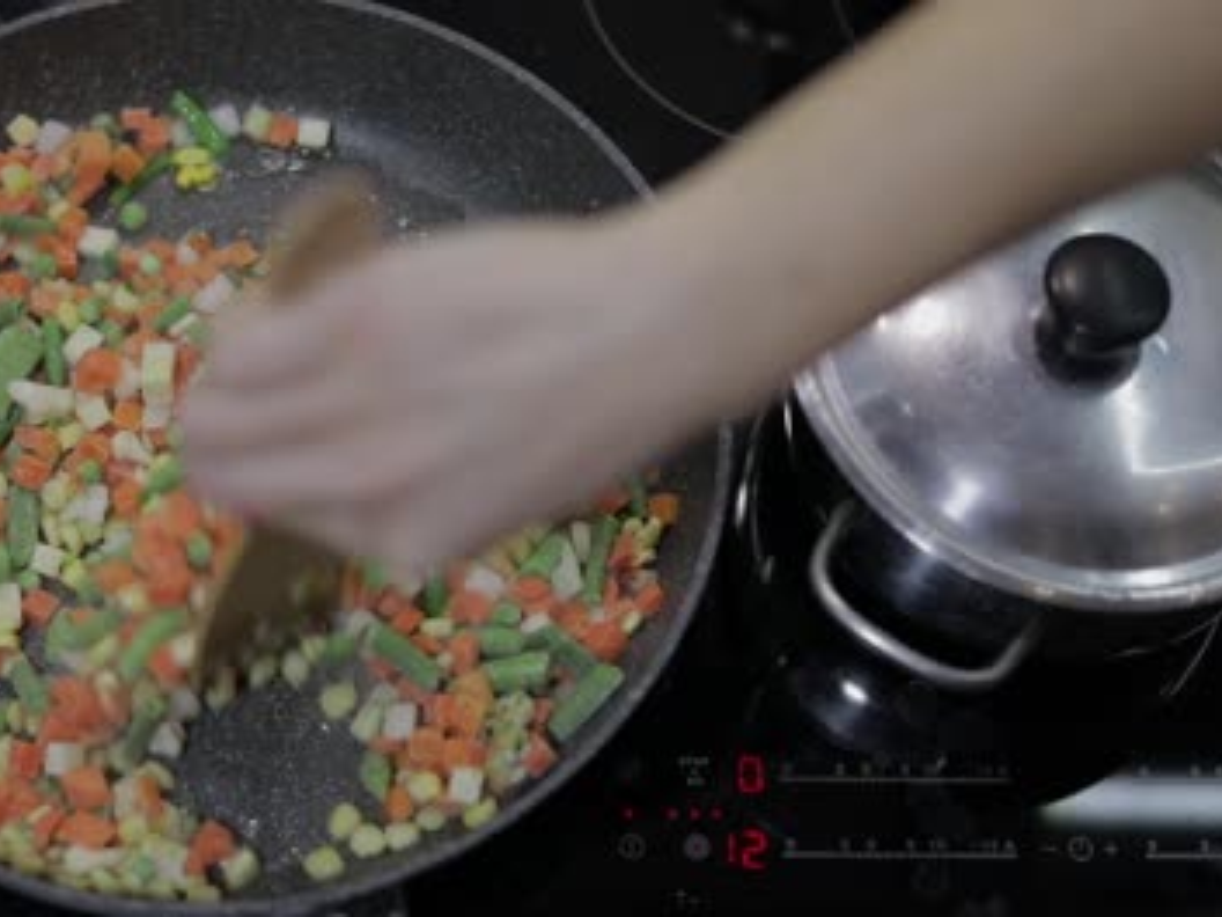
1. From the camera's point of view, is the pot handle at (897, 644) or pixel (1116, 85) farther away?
The pot handle at (897, 644) sits farther back.
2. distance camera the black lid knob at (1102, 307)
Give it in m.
It's roughly 0.722 m from the lens.
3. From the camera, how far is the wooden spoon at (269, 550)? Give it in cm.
Depth: 69.5 cm.
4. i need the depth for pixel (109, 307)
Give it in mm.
Approximately 893 mm.
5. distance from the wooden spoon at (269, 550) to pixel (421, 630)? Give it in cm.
Roughly 14.9 cm.
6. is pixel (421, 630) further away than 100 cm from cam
No.
